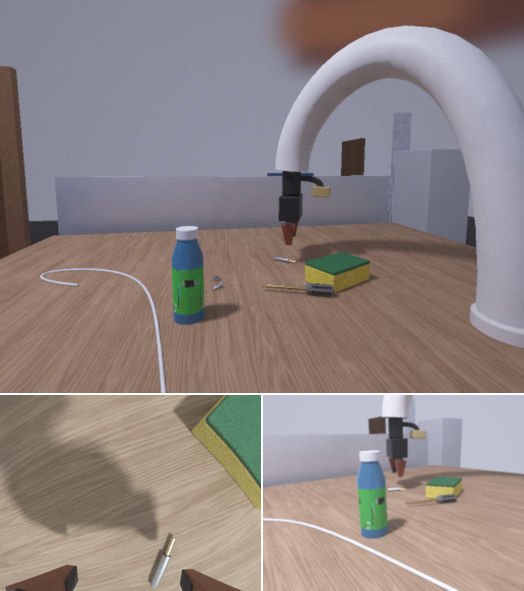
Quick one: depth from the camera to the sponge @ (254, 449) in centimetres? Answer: 10.5 cm
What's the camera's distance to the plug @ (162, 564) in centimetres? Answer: 14.3 cm
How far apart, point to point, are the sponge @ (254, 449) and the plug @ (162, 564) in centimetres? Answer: 12.5 cm
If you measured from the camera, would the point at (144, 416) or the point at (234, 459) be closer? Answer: the point at (234, 459)
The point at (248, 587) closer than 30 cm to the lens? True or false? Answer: true
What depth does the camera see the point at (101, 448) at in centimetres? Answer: 14.5 cm
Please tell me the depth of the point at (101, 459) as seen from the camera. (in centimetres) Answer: 14.5 cm
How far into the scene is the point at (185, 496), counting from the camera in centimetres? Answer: 14.7 cm
